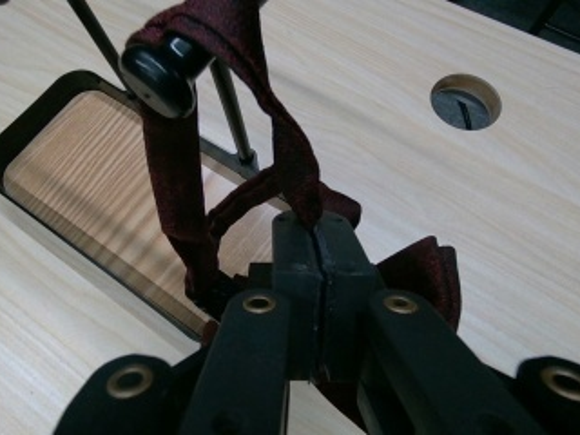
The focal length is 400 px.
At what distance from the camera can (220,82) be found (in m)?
0.170

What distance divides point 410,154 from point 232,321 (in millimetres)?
232

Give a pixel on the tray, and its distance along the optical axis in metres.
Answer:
[84, 193], 0.254 metres

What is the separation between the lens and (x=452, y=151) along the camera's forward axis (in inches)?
10.71

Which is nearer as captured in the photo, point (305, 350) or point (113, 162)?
point (305, 350)

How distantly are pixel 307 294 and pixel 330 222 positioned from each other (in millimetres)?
33

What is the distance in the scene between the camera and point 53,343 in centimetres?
22.8

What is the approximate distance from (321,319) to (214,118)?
23.1 centimetres

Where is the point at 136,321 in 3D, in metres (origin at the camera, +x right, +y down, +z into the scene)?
(-0.092, 0.063, 0.232)

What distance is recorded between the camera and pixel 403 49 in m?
0.305

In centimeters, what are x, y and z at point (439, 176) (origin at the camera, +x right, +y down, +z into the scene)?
(9.9, -2.7, 26.5)

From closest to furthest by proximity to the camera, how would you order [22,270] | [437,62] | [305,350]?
1. [305,350]
2. [22,270]
3. [437,62]

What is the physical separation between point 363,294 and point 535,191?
0.767ft

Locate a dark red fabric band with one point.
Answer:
(173, 182)

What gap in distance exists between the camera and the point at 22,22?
1.060 ft

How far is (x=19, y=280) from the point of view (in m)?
0.242

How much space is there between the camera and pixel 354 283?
0.258 feet

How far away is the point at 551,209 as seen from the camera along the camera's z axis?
0.840ft

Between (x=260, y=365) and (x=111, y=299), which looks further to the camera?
(x=111, y=299)
